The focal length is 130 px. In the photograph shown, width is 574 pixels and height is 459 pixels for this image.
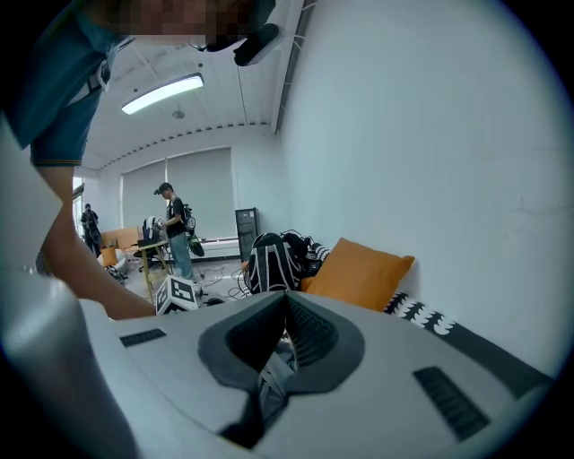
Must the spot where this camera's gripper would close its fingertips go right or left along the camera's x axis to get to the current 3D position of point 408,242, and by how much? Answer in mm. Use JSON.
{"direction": "right", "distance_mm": 380}

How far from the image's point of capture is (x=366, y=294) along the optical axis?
0.338m

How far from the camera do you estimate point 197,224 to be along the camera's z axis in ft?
8.512

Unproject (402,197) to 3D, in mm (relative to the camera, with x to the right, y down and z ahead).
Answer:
(362, -97, 352)

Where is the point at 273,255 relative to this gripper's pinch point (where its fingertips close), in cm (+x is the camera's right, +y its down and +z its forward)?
(-7.8, 9.6, 62.6)

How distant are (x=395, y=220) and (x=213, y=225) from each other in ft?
9.752

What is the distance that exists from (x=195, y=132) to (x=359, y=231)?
331.4 centimetres

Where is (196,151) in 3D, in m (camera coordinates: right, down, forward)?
(-1.904, -1.603, 2.278)

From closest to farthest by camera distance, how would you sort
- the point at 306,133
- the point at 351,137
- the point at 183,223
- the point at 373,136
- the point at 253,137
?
the point at 373,136
the point at 351,137
the point at 306,133
the point at 183,223
the point at 253,137

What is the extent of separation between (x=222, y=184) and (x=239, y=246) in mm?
1359

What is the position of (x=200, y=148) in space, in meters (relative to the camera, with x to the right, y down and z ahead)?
(-1.816, -1.647, 2.270)

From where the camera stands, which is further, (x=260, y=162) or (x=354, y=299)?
(x=260, y=162)

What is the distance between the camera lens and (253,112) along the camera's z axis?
75.05 inches

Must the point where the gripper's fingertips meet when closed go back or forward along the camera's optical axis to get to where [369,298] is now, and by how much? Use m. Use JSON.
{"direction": "forward", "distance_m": 0.219}

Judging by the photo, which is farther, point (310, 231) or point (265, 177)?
point (265, 177)

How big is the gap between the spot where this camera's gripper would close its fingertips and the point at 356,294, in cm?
36.3

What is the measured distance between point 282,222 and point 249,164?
1.332 meters

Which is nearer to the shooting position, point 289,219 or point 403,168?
point 403,168

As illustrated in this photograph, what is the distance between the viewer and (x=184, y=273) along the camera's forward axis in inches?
63.64

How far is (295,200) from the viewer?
5.984 feet

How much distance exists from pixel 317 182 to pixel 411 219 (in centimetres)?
79.3

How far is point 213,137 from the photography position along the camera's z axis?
2259 millimetres

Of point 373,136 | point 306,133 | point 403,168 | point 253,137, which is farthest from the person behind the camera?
point 253,137

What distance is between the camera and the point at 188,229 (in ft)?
5.454

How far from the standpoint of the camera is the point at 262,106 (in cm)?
177.6

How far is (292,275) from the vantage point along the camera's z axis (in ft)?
2.460

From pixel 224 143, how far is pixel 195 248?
6.865ft
